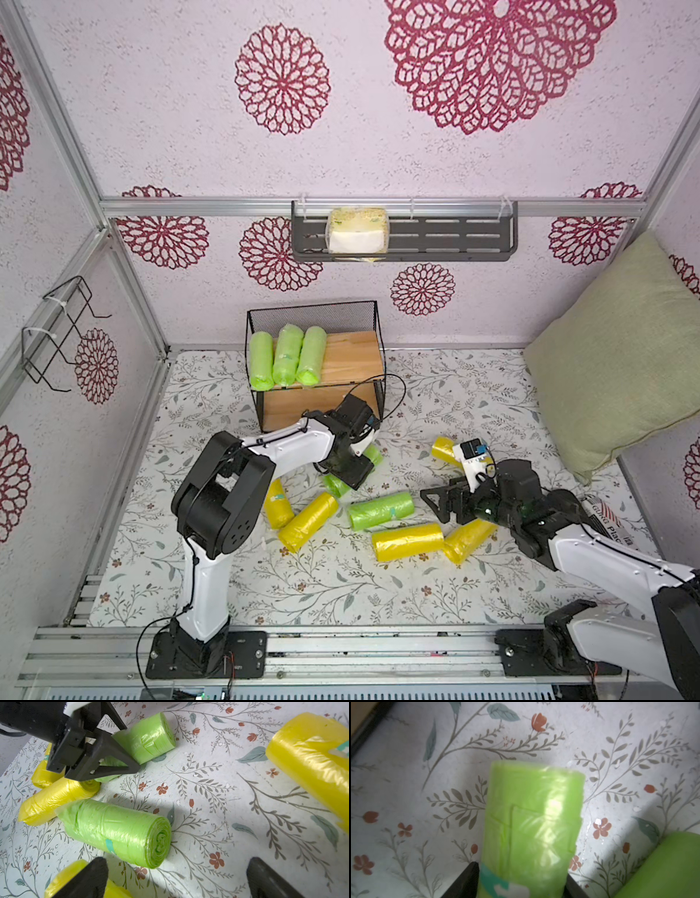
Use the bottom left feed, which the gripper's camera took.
**Quick check: fingertips to the green roll at pixel x=148, y=736, along the approach axis, how far, in millimeters? Just the number.**
149

**Distance and direction, both horizontal and vertical, from the gripper's aim to the green roll at pixel x=148, y=736, in millimeters?**
40 to the left, 38 up

